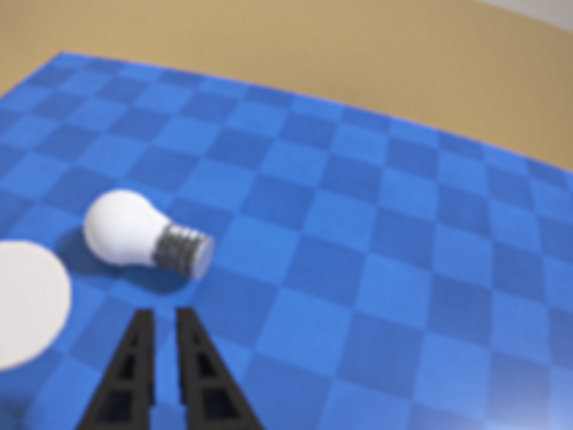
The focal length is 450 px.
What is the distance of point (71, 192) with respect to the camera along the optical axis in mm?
289

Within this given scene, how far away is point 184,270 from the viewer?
0.235 m

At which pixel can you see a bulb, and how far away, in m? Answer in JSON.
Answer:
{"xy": [143, 237], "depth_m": 0.229}

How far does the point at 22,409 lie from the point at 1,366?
2.7cm

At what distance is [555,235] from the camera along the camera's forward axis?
12.40 inches

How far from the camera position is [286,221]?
0.294m

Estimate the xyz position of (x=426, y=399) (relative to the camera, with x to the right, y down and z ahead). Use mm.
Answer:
(77, 95, 220)

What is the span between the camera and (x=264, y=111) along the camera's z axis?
380mm

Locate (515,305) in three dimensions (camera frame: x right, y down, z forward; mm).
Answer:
(150, 58, 267)

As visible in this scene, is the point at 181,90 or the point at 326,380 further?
the point at 181,90

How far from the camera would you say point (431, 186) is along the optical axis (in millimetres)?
335

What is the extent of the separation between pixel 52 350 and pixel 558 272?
0.330 metres

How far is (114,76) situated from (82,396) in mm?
317

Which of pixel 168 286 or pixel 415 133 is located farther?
pixel 415 133

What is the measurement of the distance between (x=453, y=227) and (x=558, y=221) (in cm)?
10.5

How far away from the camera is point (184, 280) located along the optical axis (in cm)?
25.3

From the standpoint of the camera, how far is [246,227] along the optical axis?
0.287 metres
